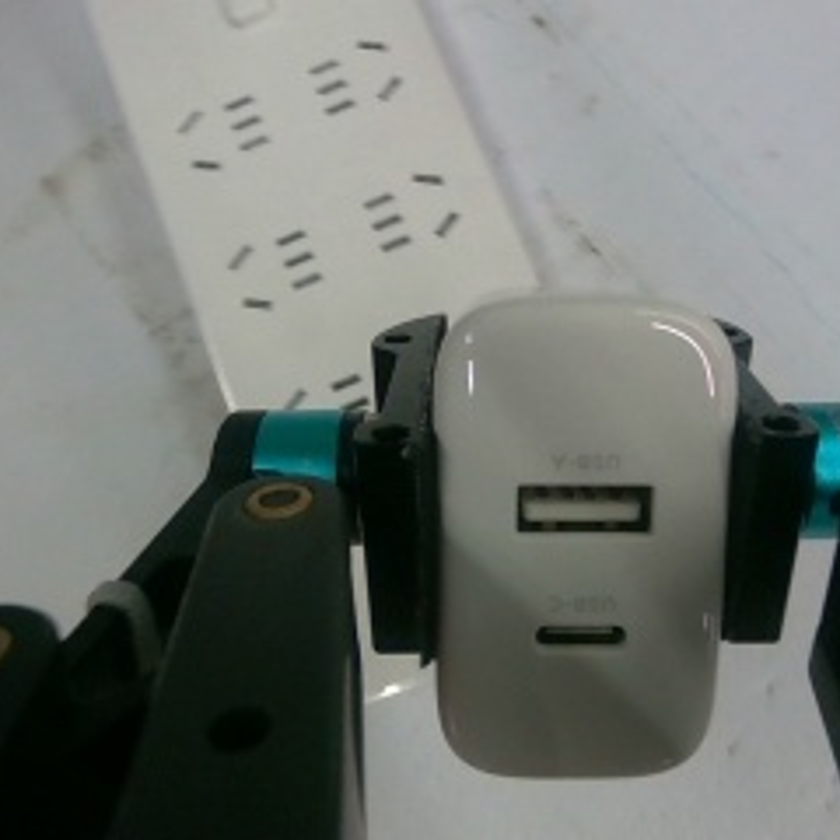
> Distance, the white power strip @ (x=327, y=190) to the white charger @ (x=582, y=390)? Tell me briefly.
Approximately 5.4 in.
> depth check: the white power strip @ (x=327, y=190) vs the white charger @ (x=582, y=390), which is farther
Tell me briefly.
That would be the white power strip.
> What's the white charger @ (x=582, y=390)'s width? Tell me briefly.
Best guess: 1.3 in.
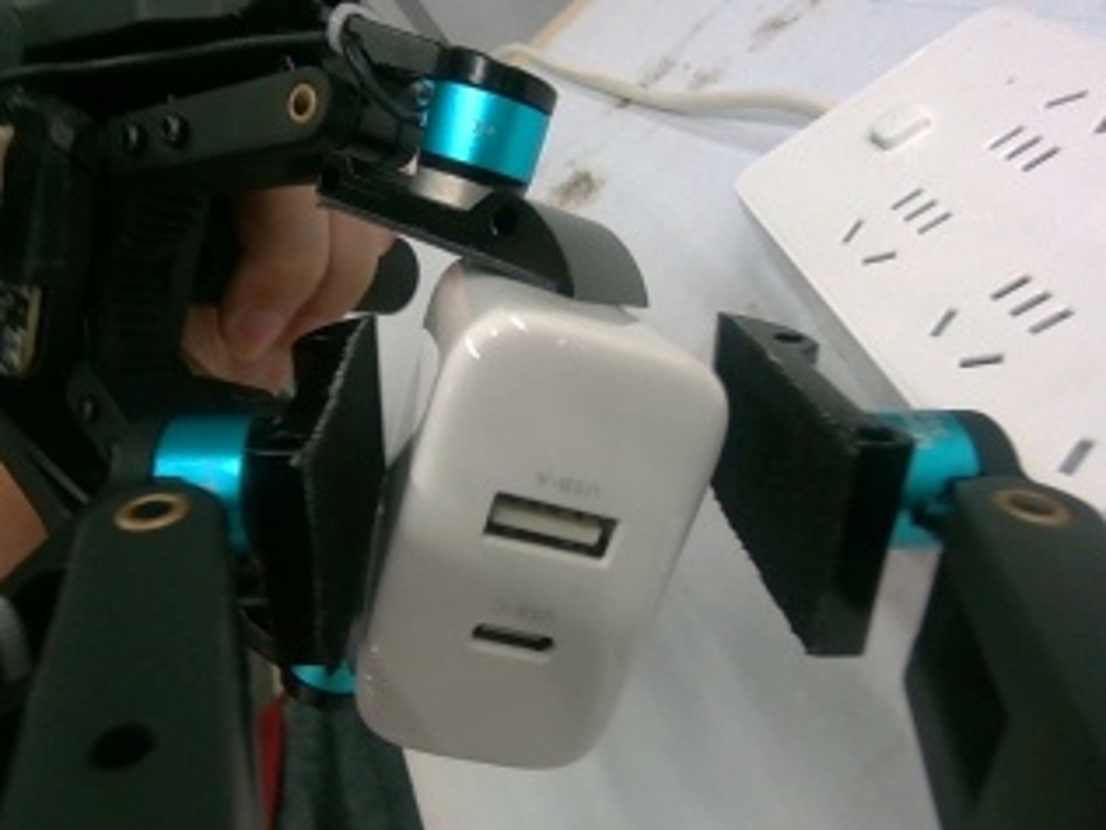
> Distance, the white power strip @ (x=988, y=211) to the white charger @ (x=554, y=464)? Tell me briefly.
Approximately 5.8 in.
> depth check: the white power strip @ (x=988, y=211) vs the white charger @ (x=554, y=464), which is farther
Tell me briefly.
That would be the white power strip.
